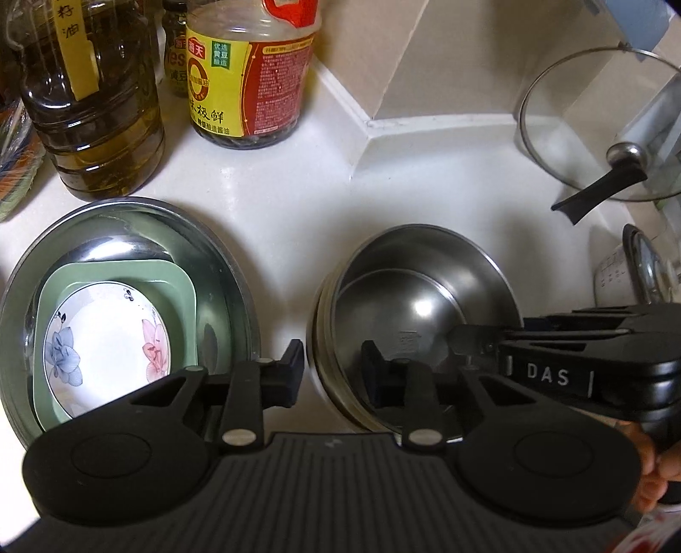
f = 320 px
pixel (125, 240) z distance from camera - 8 inches
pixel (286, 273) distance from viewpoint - 10 inches
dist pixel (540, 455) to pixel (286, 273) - 8 inches
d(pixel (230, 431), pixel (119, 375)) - 7 inches
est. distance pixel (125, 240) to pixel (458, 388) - 9 inches
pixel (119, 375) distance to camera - 7 inches
